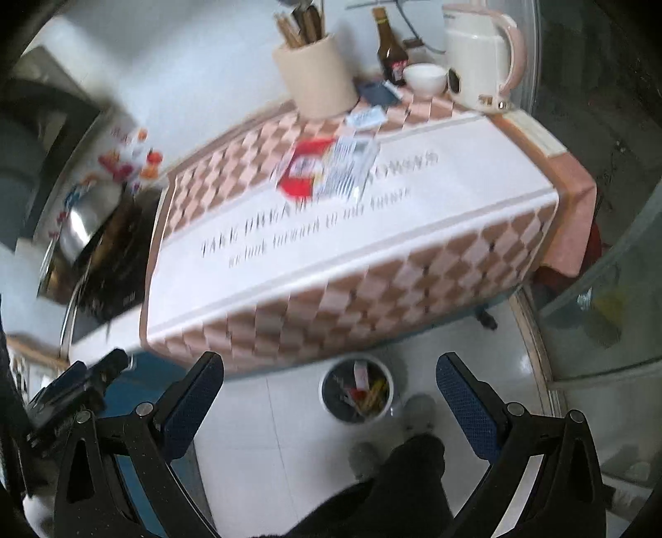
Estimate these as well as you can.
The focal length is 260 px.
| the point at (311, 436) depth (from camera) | 0.967 metres |
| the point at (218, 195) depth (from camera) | 0.531 metres |
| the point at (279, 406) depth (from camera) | 1.065 metres |
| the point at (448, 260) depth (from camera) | 0.360 metres |
